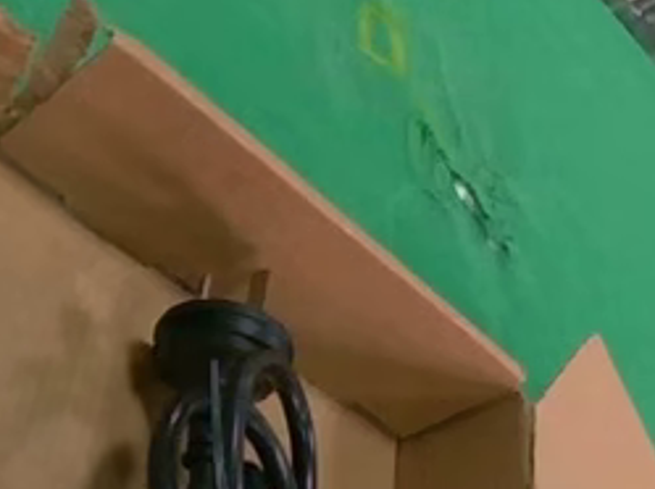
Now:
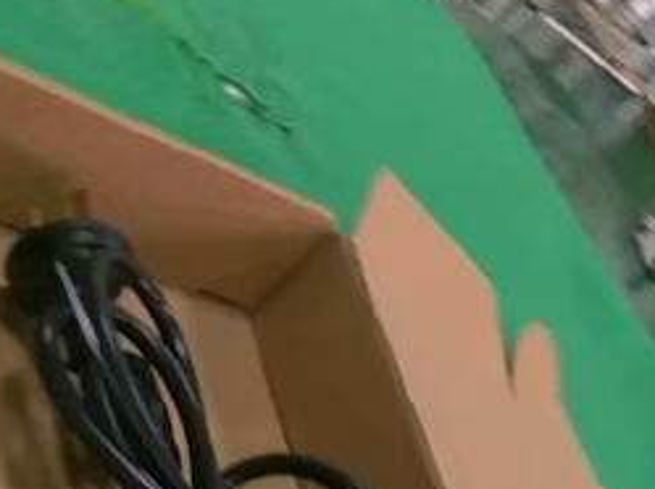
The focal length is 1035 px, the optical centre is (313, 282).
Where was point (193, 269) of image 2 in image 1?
[353, 380]
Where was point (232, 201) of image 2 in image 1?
[418, 327]
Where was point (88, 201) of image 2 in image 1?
[266, 283]
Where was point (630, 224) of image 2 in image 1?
out of view
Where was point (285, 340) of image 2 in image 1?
[426, 488]
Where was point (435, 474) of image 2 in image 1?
out of view
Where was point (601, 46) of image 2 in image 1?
out of view
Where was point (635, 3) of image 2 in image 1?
out of view
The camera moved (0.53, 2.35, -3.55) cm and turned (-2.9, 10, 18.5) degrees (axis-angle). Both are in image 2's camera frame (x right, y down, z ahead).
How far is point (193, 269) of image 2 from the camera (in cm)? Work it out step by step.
In image 1: (353, 380)
Lens distortion: small
With the camera's turn undone = (353, 380) rotated by (2.9, -10, -18.5) degrees = (196, 340)
Disparity in y = 340 − 269 = 71 px
Pixels from centre = 340 − 282 = 58 px
Depth = (focal length × move down − pixels from centre × move ahead) / disparity = (1035 × 2.35 − 58 × (-3.55)) / 71 = (2432.25 − (-205.9)) / 71 = 2638.15 / 71 = 37.2 cm
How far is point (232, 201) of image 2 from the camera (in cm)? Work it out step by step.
In image 1: (418, 327)
Lens distortion: small
With the camera's turn undone = (418, 327) rotated by (2.9, -10, -18.5) degrees = (240, 269)
Disparity in y = 269 − 201 = 68 px
Pixels from centre = 269 − 282 = -13 px
Depth = (focal length × move down − pixels from centre × move ahead) / disparity = (1035 × 2.35 − (-13) × (-3.55)) / 68 = (2432.25 − 46.15) / 68 = 2386.1 / 68 = 35.1 cm
